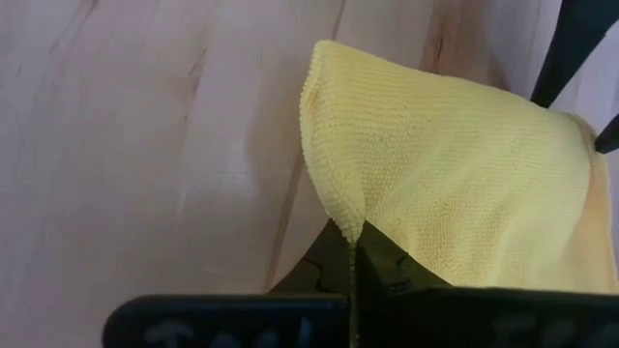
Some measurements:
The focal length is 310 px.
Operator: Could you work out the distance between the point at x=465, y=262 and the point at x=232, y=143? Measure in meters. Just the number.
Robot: 0.111
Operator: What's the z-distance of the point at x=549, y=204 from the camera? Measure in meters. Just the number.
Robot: 0.160
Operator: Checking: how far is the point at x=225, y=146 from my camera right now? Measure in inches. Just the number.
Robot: 4.2
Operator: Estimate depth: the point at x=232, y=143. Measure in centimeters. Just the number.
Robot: 10.8
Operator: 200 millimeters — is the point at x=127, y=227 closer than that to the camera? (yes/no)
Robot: yes
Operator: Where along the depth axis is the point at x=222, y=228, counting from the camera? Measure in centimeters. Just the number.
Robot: 10.8
